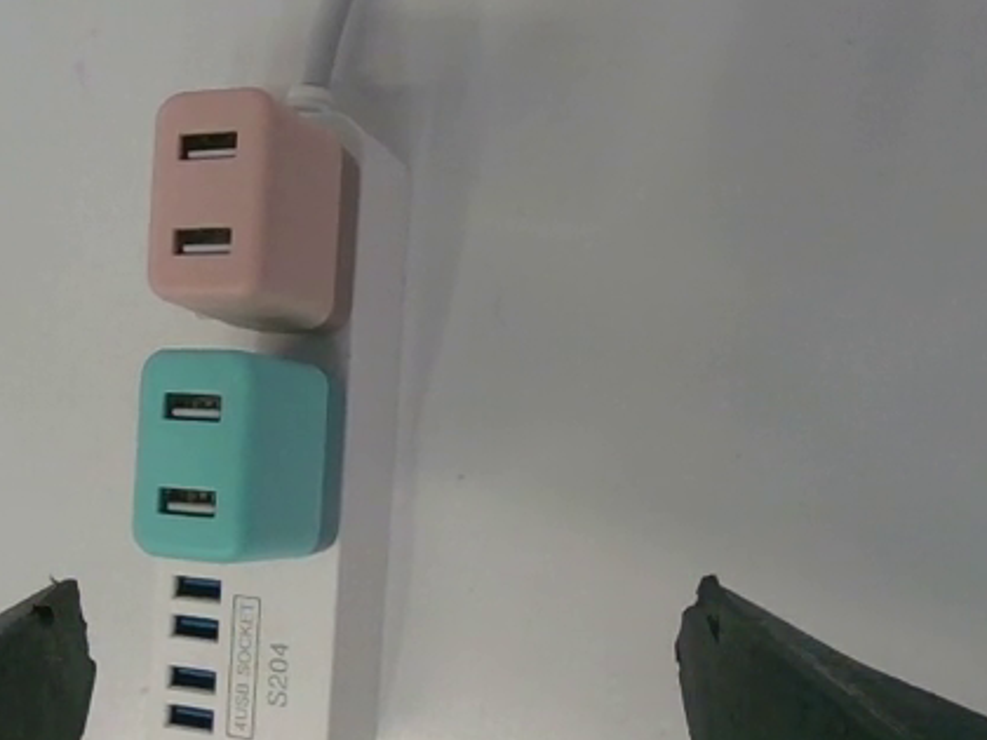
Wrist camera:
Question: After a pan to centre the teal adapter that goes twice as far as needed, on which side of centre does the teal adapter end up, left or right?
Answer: right

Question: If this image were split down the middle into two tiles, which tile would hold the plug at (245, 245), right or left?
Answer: left

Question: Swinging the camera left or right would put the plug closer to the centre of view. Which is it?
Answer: left

